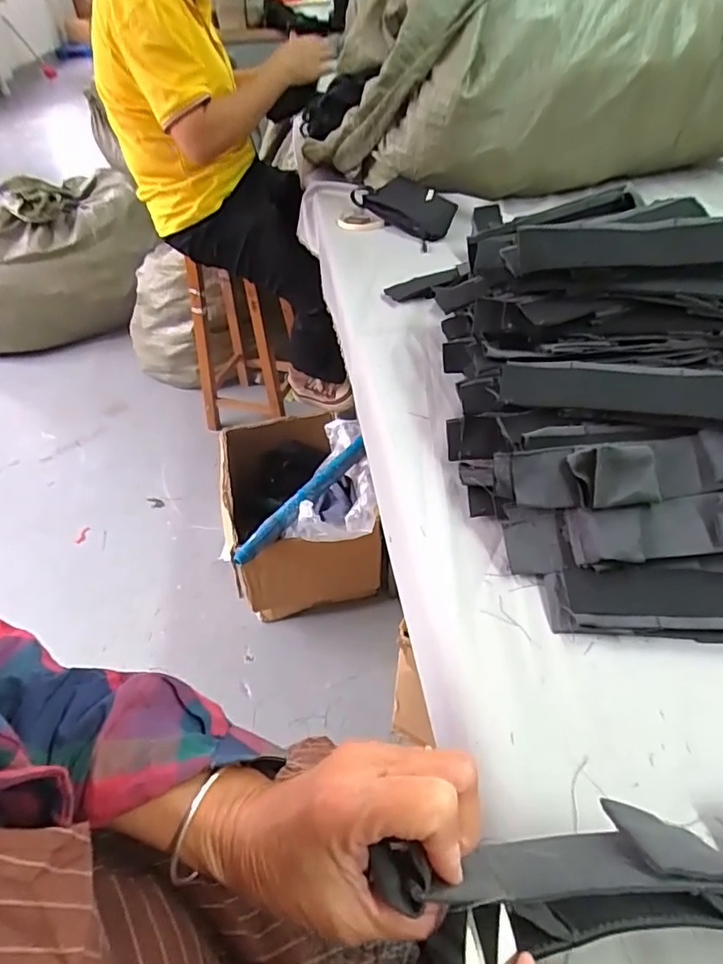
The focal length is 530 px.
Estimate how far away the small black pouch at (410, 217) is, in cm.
94.6
